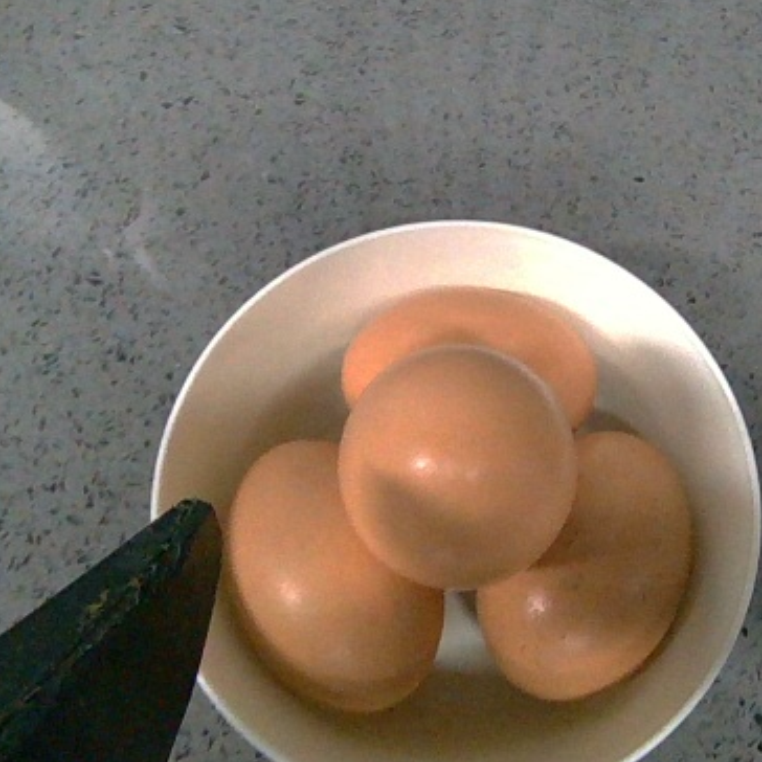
Q1. Could you tell me how far to the left or right the bowl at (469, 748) is from the fingers?
A1. 1 cm left.

Q2. Estimate how much forward motion is left before the fingertips draw level with the bowl.
A) 1 cm
B) 2 cm
A2. B)

Q3. How much should the hand move up or down, in its own frame, to line up with the bowl?
A) 7 cm down
B) 7 cm up
A3. A)

